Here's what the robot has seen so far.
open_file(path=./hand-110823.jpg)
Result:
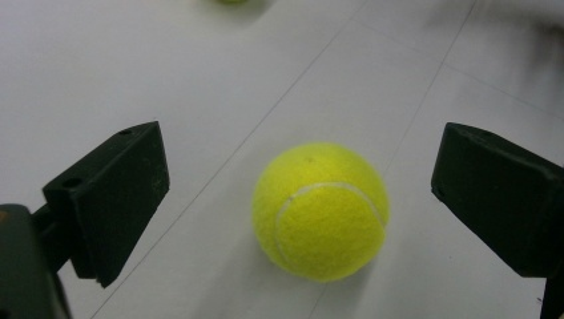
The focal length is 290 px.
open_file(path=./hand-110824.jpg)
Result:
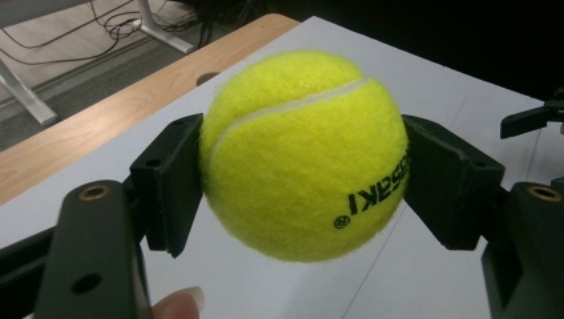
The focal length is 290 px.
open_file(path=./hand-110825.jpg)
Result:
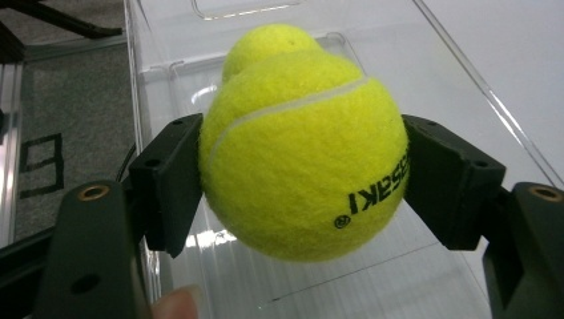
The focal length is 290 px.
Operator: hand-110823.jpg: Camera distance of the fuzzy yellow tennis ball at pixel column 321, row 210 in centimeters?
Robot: 11.4 cm
